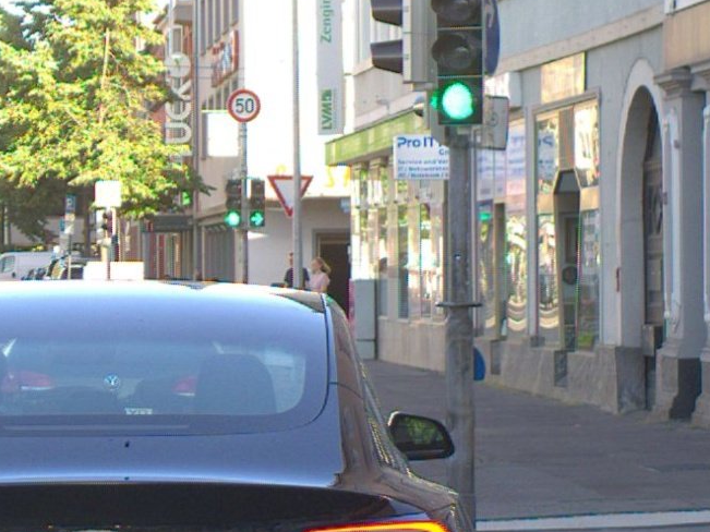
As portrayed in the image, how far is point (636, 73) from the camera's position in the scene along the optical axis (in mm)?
39643

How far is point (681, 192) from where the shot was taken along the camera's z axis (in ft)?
127

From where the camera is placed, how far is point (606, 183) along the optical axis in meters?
44.4

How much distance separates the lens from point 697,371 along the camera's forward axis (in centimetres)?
3512

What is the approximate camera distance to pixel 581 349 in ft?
142

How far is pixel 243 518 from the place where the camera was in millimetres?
7498

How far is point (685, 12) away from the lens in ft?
120

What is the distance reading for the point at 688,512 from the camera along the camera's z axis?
75.4 ft

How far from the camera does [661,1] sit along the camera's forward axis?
125 ft
